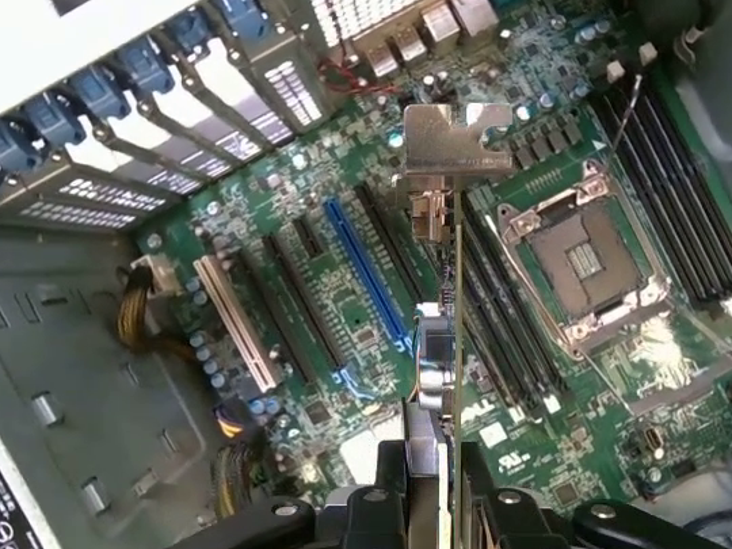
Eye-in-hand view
sensor-to-motherboard at (x=321, y=194) distance:
31.9 centimeters
sensor-to-spot at (x=692, y=460) distance:
30.0 centimeters
sensor-to-gpu at (x=441, y=355) distance:
14.3 centimeters
sensor-to-spot at (x=545, y=358) distance:
30.3 centimeters
